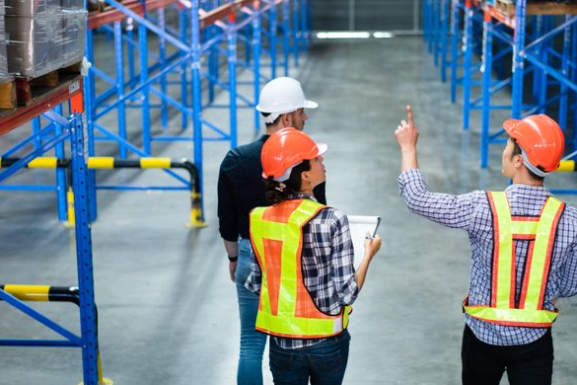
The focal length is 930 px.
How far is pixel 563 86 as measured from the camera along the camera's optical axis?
12137 millimetres

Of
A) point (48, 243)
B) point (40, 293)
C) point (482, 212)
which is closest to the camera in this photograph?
point (482, 212)

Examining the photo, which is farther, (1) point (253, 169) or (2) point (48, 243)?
(2) point (48, 243)

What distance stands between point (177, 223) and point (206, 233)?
0.53 meters

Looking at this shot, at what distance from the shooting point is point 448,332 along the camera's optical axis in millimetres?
7138

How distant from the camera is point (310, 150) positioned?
405 cm

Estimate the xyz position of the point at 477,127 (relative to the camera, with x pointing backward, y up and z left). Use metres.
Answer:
(-15.58, 1.08, -3.16)

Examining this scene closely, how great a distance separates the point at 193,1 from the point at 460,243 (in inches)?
146

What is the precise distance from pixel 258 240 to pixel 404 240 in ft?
18.4

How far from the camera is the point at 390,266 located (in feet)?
28.6

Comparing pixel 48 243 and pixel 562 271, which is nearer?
pixel 562 271

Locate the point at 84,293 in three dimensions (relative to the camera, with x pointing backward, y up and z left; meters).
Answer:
(-5.74, -0.63, 1.26)

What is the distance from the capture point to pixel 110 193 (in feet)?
37.6

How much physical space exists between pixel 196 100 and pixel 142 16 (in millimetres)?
2396

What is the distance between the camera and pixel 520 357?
4.09 metres

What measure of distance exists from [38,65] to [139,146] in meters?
10.1

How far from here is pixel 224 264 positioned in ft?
28.8

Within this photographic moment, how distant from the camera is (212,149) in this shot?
13965mm

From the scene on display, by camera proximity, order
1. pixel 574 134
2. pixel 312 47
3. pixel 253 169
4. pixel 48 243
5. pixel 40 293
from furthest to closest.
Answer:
pixel 312 47 > pixel 574 134 > pixel 48 243 > pixel 40 293 > pixel 253 169

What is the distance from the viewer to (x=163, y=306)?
304 inches

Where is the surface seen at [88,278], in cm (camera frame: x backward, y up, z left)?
(-572, -53, 124)

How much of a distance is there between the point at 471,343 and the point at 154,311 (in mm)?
3921

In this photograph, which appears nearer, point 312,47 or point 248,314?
point 248,314
